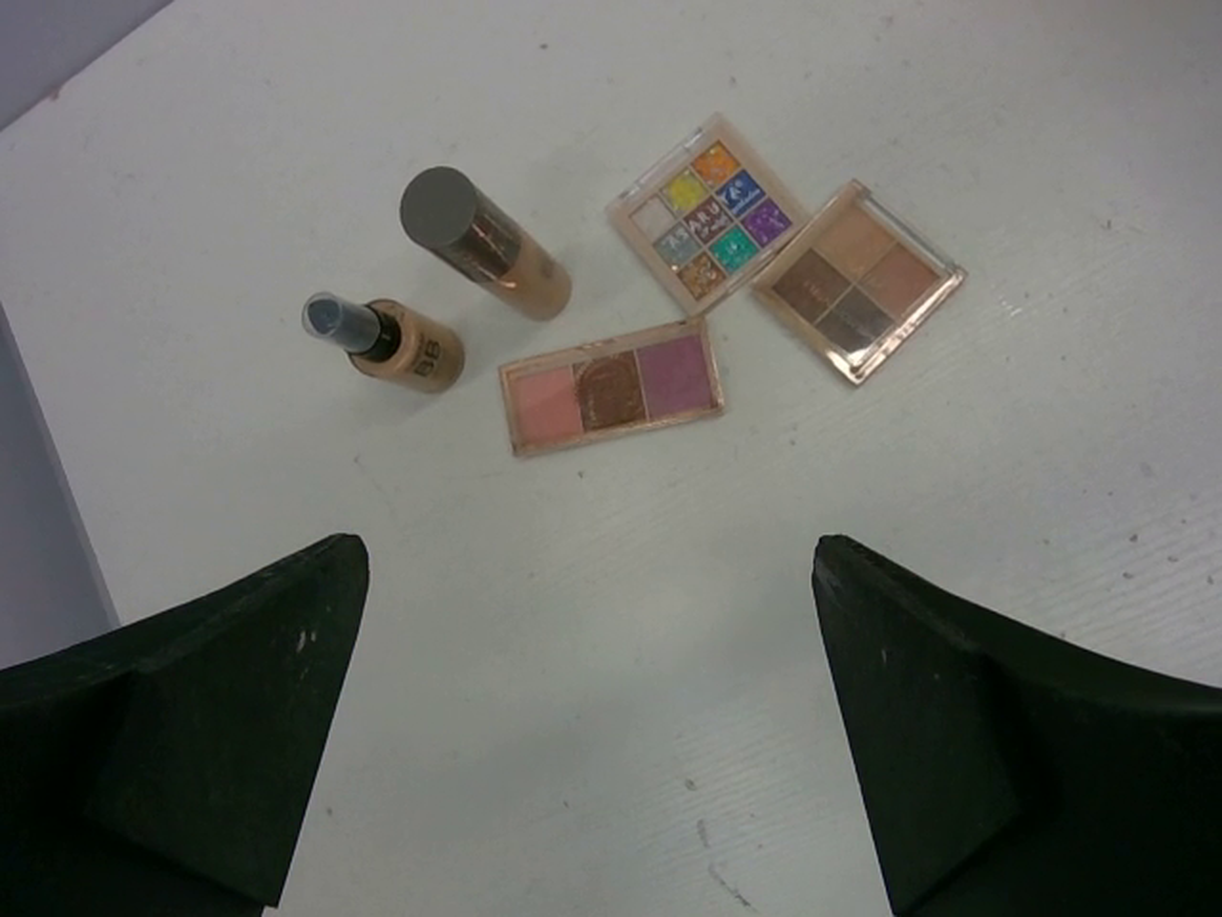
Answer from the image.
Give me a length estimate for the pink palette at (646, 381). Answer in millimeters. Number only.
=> 105
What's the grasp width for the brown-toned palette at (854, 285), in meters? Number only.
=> 0.068
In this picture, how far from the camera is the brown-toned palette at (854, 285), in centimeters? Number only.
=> 33.5
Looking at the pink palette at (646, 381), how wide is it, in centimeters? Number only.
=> 4.5
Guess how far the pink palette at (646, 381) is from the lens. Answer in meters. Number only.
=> 0.355
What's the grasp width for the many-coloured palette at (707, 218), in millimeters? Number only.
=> 71
